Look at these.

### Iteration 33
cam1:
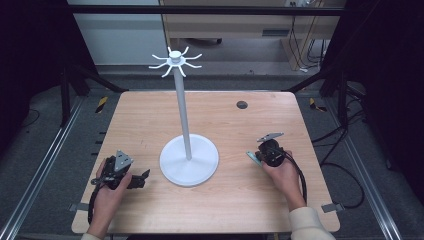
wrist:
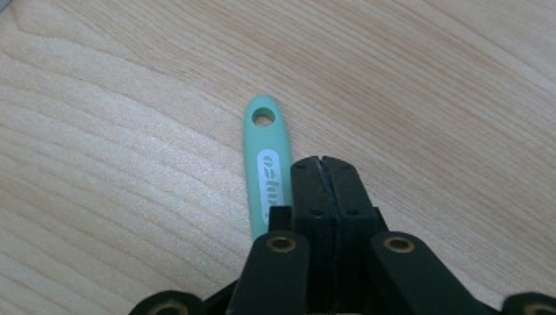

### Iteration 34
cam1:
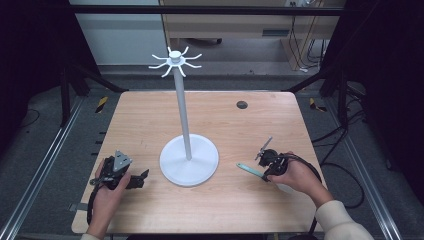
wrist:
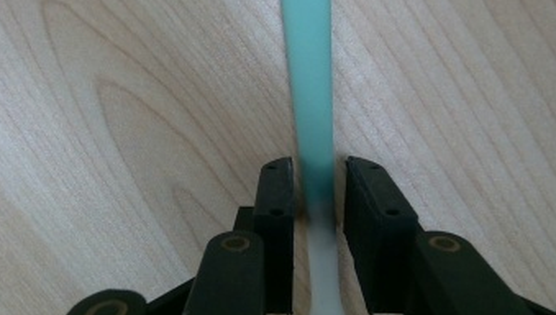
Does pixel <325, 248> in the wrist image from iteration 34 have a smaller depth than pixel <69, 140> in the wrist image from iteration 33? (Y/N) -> Y.
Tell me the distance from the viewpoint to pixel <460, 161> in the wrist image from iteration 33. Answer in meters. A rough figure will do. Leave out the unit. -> 0.12
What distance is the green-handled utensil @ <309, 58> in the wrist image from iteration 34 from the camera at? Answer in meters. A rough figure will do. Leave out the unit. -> 0.09
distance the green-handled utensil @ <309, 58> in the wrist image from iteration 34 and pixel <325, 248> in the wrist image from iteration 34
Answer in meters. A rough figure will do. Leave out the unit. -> 0.05
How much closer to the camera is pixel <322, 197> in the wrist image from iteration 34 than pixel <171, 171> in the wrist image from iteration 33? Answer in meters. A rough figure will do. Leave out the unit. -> 0.03
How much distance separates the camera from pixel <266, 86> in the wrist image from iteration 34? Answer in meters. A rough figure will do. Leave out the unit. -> 0.11
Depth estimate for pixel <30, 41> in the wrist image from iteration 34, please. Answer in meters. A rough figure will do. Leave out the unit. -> 0.11
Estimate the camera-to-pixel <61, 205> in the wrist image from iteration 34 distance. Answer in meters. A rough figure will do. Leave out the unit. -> 0.12
